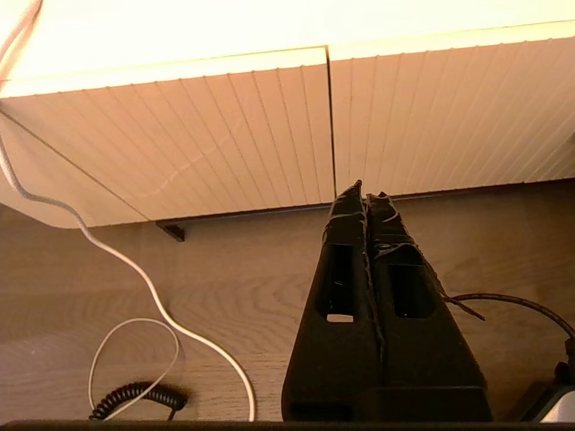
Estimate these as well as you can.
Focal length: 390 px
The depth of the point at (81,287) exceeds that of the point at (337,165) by 39.5cm.
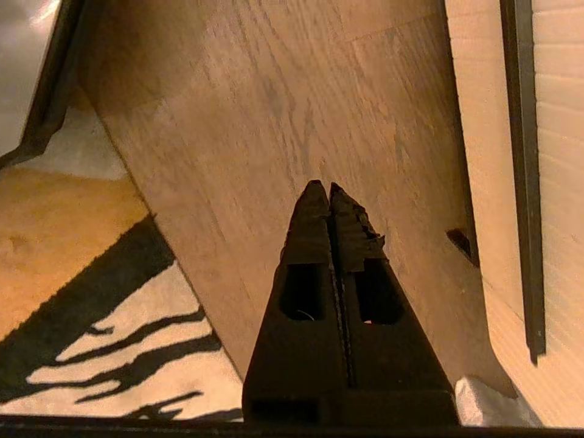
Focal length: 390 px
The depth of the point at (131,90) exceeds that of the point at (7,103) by 21.9cm.
